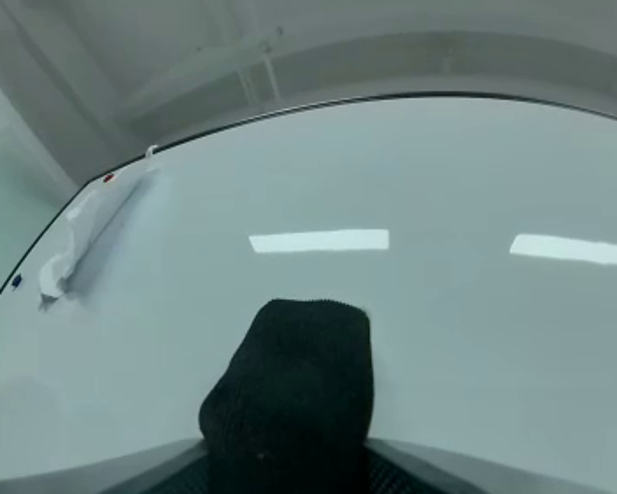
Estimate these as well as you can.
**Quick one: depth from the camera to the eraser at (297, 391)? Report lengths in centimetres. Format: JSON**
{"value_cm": 8.2}

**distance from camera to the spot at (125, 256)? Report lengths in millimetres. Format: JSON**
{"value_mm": 259}

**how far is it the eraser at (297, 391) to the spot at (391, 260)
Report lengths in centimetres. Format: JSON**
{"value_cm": 10.9}

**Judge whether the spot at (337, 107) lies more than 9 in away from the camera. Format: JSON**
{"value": true}

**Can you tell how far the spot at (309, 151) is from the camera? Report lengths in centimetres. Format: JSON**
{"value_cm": 31.3}

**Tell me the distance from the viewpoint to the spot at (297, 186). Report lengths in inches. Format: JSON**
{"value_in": 10.2}

